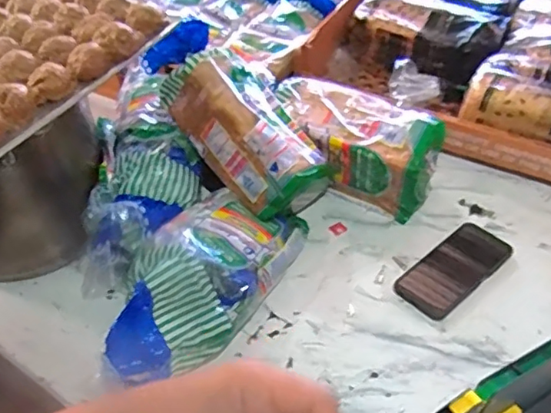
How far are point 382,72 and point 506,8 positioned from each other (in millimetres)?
234

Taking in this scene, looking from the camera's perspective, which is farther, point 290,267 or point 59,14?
point 290,267

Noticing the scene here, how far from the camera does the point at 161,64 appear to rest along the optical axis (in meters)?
0.92

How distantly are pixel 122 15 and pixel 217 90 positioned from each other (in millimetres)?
201

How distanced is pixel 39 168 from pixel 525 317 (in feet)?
2.26

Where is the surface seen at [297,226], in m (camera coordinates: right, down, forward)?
(0.031, 0.032, 0.852)

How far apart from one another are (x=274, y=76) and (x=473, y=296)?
0.47 metres

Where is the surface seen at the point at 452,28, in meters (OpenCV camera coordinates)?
(0.294, -0.295, 1.030)

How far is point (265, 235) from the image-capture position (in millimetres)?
769

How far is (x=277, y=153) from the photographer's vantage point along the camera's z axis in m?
0.80

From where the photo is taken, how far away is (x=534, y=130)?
0.89 meters

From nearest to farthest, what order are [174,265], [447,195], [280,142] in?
[174,265] → [280,142] → [447,195]

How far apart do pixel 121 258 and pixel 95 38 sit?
28.3 cm

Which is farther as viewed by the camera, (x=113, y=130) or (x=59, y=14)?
(x=113, y=130)

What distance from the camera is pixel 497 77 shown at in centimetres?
91.7

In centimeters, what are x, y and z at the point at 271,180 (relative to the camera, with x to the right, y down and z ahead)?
(-0.8, -3.4, 81.3)

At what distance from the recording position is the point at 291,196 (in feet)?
2.68

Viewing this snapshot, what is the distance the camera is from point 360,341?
0.73 meters

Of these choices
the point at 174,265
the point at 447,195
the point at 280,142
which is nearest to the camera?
the point at 174,265

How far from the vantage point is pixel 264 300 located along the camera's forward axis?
0.76 m

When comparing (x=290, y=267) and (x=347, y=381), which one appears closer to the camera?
(x=347, y=381)

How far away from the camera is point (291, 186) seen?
80.4 cm

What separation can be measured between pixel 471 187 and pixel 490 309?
0.24 metres
